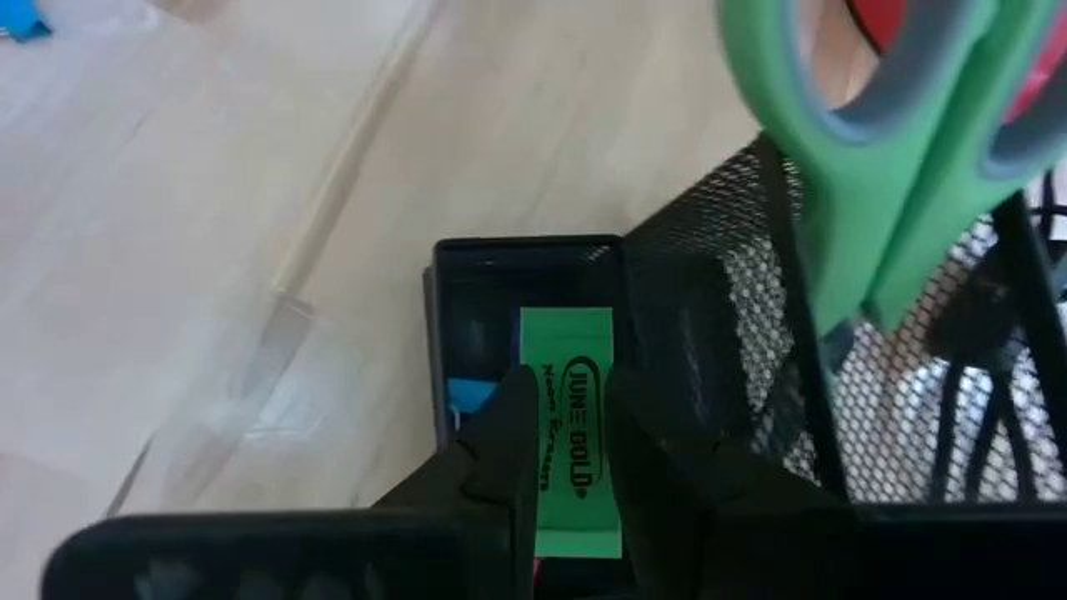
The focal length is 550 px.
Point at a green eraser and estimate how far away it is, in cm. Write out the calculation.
Pixel: (564, 334)
Opposite edges: (564, 309), (574, 555)
Apparent size = √((574 - 564)² + (555 - 309)²) = 246 px
True size ≈ 4.6 cm
Distance = focal length × true size / apparent size = 550 × 4.6 / 246 = 10.3 cm
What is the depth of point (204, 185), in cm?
15.9
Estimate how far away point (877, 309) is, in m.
0.104
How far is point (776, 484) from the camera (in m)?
0.064
